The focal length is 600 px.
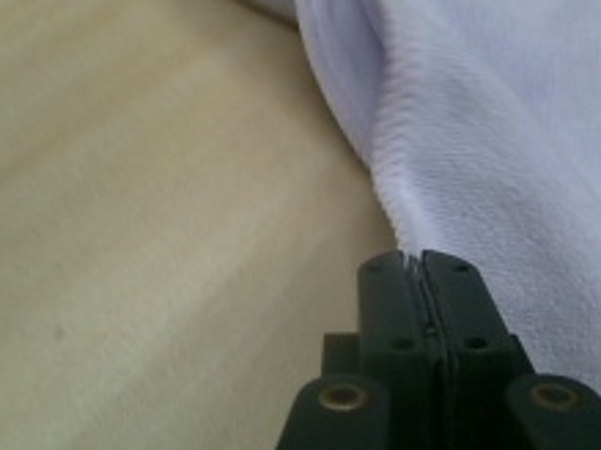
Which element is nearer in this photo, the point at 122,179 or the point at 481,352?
the point at 481,352

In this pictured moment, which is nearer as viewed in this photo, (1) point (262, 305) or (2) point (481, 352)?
(2) point (481, 352)

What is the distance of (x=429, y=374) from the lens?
0.076m

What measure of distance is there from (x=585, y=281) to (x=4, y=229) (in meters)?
0.115

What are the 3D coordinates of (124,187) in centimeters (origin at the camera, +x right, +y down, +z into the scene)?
(-4.0, -0.8, 14.1)

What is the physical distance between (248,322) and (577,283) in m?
0.069

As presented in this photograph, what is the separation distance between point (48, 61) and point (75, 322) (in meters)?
0.069

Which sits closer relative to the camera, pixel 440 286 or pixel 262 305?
pixel 440 286

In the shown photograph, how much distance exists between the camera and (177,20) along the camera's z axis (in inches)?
6.80

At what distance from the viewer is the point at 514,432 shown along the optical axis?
6.4 cm

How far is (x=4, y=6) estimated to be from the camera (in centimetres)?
15.8

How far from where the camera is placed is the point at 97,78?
15.5cm

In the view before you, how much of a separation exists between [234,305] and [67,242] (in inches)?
1.47

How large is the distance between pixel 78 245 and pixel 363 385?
8.1 centimetres

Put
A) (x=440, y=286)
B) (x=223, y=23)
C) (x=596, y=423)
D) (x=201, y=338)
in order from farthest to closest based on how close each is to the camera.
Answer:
(x=223, y=23), (x=201, y=338), (x=440, y=286), (x=596, y=423)

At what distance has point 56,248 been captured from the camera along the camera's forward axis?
129mm

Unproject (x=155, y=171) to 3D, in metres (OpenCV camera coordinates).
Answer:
(-0.034, -0.012, 0.146)

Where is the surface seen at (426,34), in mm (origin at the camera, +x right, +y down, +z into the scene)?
(29, -44, 138)

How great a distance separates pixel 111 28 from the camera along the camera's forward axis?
0.164 metres

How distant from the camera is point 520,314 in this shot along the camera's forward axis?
0.106m

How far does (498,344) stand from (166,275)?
79 mm

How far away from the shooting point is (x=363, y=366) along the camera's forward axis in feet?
0.253

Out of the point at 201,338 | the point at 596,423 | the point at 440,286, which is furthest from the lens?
the point at 201,338
